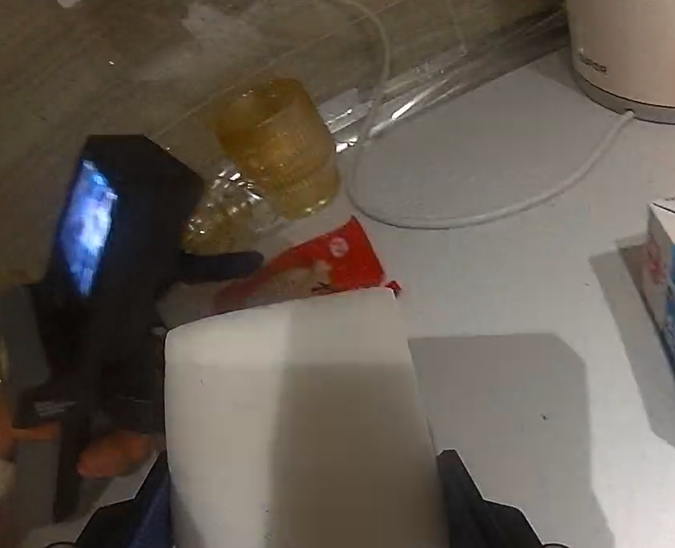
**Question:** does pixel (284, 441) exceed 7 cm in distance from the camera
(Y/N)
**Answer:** Y

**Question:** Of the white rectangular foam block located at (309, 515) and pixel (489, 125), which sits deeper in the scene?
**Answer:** Pixel (489, 125) is the more distant one.

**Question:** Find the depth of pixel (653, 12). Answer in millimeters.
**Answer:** Pixel (653, 12) sits about 248 mm away.

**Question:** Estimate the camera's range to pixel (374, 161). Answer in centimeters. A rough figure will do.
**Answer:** Approximately 39 cm.

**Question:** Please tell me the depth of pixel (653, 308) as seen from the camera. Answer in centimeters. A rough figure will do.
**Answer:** Close to 21 cm.

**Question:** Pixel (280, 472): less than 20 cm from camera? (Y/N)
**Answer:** Y

